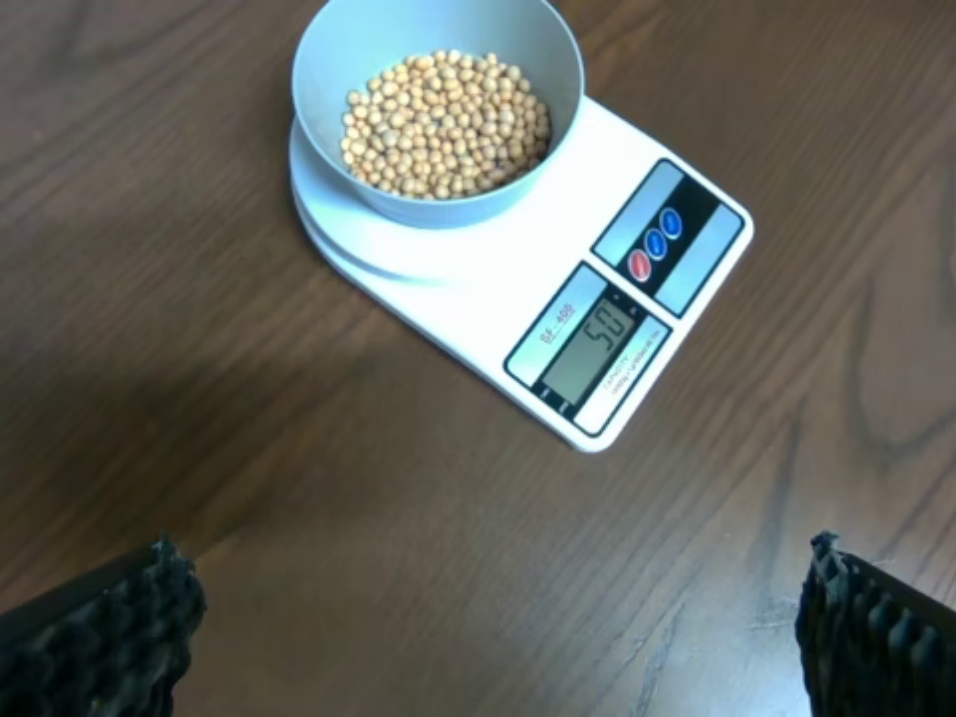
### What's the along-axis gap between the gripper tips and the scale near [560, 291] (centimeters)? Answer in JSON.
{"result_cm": 22.1}

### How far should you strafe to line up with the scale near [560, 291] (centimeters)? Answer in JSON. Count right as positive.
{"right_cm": 2.7}

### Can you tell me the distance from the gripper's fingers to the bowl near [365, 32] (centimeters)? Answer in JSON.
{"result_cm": 27.5}

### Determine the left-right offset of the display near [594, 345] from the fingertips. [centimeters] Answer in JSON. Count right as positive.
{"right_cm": 4.3}

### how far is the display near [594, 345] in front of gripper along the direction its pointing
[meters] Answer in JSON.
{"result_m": 0.207}

